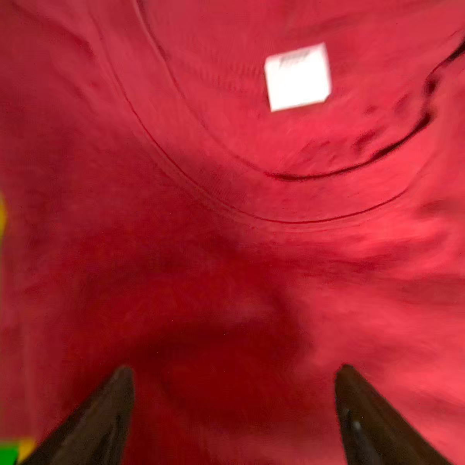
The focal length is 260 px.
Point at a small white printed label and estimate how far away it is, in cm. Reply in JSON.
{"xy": [298, 73], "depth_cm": 11.5}
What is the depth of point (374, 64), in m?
0.126
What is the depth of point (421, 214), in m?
0.132
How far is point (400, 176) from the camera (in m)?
0.131
